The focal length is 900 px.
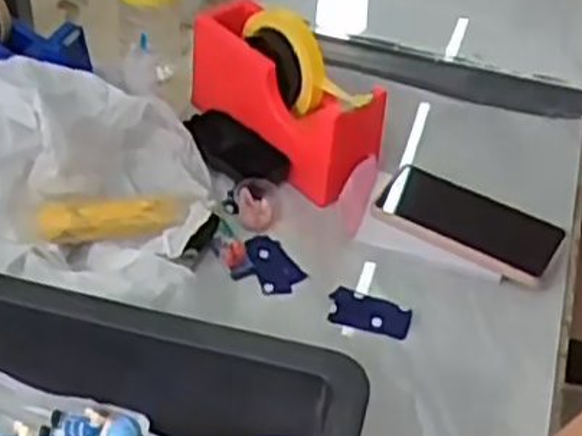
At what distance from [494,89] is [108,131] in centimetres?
32.0

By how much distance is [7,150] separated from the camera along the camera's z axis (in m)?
0.682

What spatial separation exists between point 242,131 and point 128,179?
0.339ft

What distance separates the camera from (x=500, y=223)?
2.339 feet

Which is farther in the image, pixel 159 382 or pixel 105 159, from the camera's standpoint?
pixel 105 159

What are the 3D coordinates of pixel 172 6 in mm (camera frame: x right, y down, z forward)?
(-107, -190, 820)

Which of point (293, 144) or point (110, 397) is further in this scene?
point (293, 144)

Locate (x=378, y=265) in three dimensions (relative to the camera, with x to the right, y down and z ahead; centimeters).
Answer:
(6.7, 3.7, 69.8)

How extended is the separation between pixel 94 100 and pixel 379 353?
0.299m

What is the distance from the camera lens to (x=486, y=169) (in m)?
0.823

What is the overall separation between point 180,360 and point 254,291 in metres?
0.147

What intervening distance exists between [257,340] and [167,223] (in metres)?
0.199

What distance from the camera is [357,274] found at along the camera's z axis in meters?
0.703

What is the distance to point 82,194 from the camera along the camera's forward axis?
70.9cm

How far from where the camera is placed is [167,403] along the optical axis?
0.581 meters

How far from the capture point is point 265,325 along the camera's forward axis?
65.8cm

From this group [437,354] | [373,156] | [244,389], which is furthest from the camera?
[373,156]

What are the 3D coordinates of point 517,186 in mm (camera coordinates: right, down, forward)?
(209, -29, 834)

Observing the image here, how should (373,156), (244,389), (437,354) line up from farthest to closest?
(373,156)
(437,354)
(244,389)

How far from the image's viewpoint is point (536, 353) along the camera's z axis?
64.0 cm

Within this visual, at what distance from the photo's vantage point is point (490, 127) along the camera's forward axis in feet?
2.565

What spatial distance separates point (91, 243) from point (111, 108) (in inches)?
4.38

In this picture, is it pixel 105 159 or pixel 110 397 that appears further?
pixel 105 159
